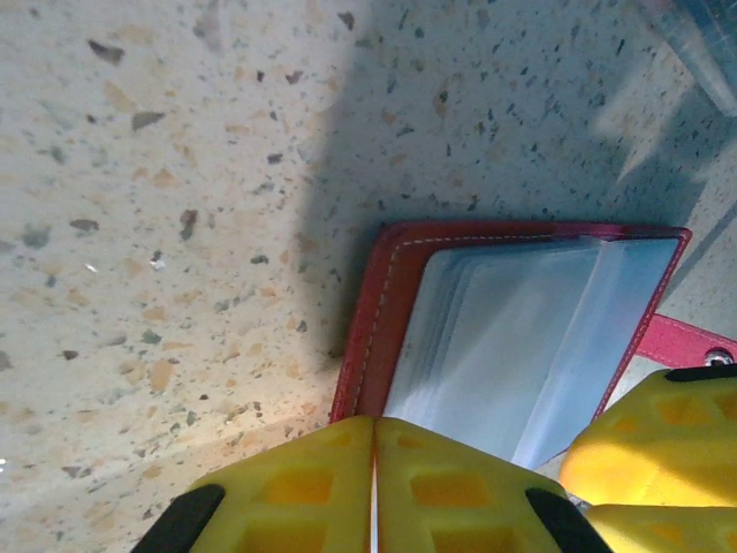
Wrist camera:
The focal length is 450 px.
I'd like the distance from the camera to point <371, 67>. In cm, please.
About 6.7 cm from the camera.
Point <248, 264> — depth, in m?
It's roughly 0.069 m from the lens.
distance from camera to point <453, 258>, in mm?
That's 88 mm.
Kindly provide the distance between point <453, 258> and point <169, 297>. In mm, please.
The distance is about 51 mm.
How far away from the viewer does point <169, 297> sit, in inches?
I'd say 2.5 in.
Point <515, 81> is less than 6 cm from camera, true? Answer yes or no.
No.
